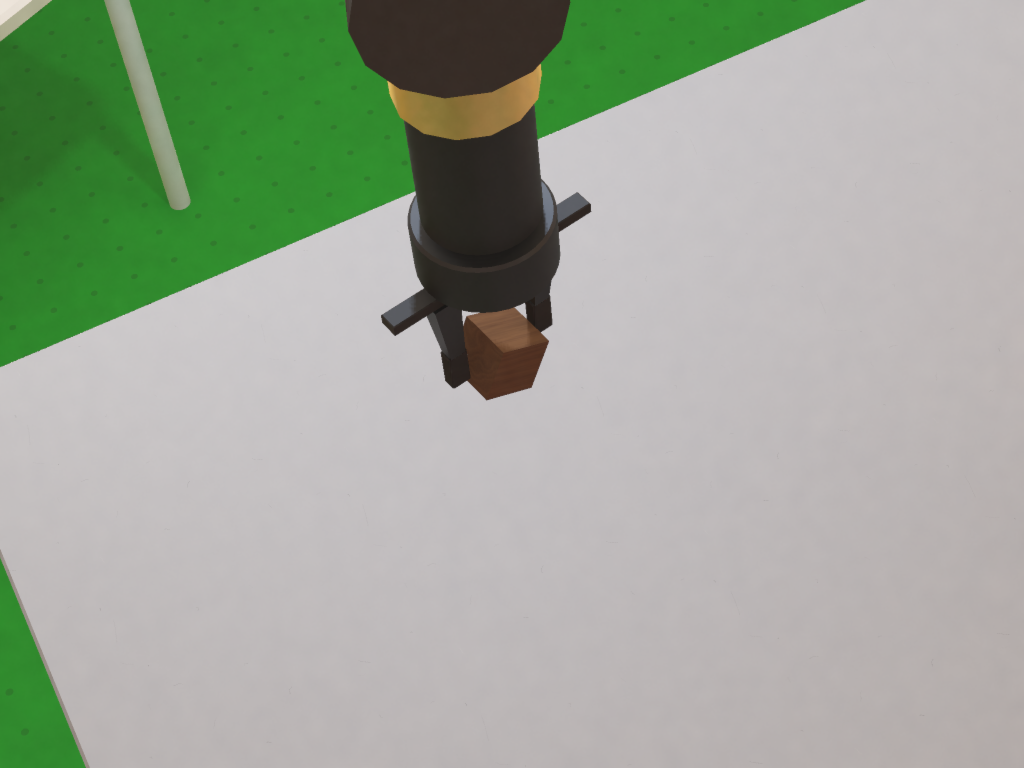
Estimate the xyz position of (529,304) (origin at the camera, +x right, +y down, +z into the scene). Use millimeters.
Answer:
(8, -35, 834)

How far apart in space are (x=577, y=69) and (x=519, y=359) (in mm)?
1841

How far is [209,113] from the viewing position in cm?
262.2

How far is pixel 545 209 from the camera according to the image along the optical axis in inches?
30.28

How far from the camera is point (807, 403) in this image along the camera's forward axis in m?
1.126

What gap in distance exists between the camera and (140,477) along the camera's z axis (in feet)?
3.704

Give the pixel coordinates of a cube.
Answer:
(502,352)

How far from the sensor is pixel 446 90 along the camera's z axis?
659 millimetres

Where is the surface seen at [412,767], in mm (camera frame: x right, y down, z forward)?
(-53, 203, 1004)

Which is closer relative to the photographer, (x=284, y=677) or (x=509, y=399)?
(x=284, y=677)

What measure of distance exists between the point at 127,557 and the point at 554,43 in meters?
0.551

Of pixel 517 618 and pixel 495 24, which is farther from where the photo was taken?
pixel 517 618

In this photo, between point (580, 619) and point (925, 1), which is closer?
point (580, 619)

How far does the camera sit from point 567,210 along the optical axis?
2.643 feet

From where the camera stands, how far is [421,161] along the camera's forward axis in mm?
722

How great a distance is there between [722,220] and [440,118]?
1.808ft

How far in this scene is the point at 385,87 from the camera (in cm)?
262.8

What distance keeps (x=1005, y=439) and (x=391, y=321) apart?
1.543 feet
